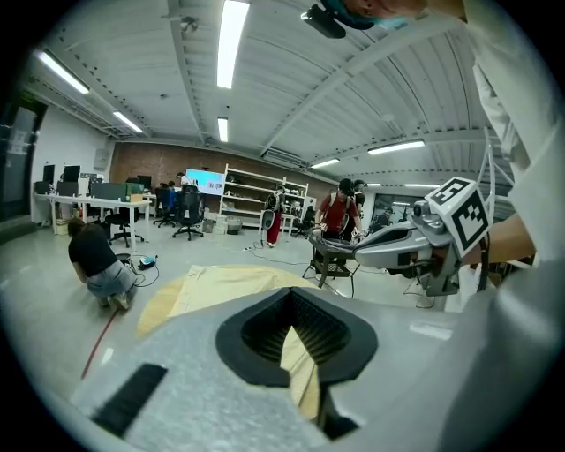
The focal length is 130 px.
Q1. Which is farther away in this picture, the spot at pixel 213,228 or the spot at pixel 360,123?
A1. The spot at pixel 213,228.

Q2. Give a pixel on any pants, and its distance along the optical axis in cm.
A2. 225,280, 45 cm

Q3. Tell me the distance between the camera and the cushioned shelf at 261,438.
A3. Not in the image.

